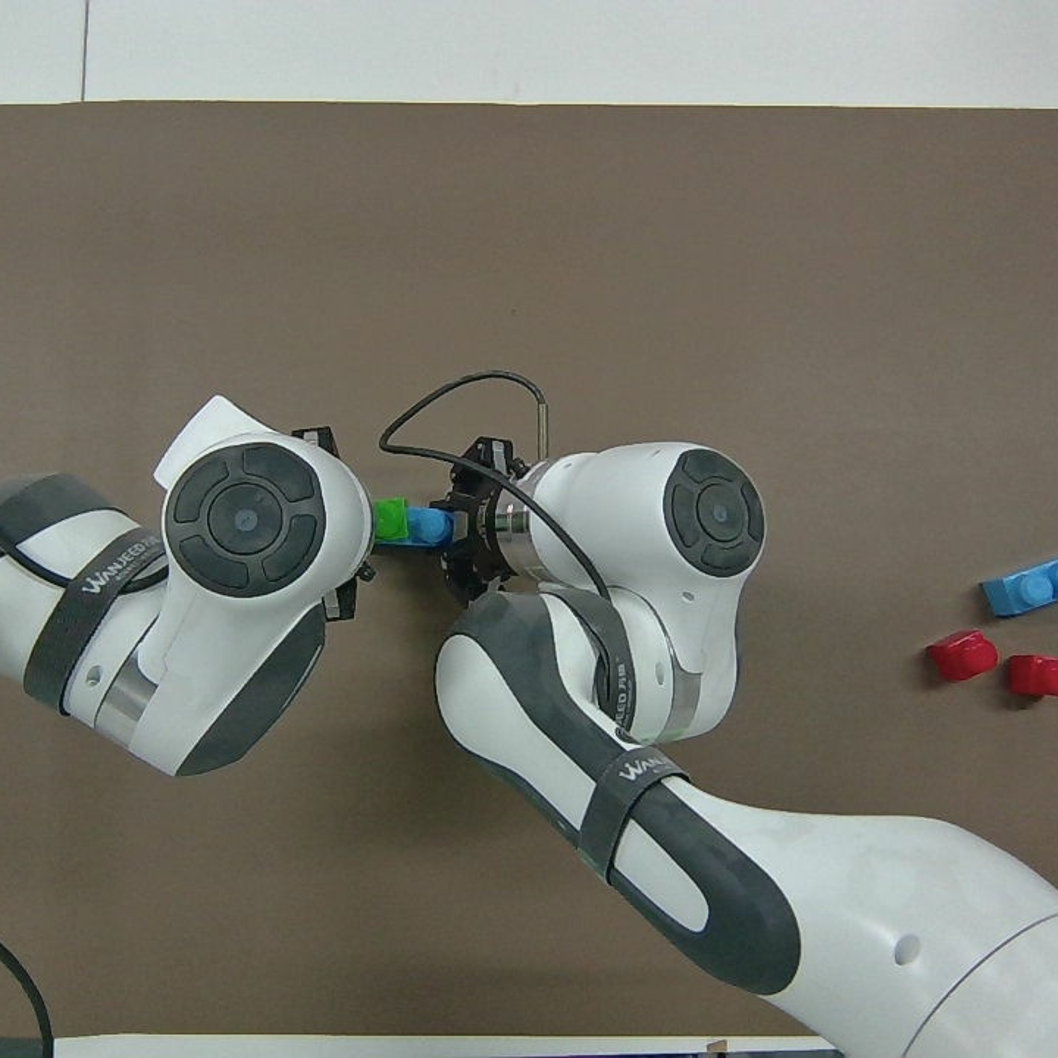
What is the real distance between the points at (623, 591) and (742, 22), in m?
0.619
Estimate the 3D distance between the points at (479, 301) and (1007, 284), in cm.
46.3
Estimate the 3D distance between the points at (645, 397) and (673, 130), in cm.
24.2
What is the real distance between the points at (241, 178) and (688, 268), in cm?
40.3
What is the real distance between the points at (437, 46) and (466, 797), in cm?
66.4
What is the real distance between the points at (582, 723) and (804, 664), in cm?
41.7
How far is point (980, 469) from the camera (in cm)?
86.3
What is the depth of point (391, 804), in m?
0.836
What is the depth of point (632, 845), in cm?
45.2
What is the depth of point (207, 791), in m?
0.837
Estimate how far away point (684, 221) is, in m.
0.887
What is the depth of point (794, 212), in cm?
88.9
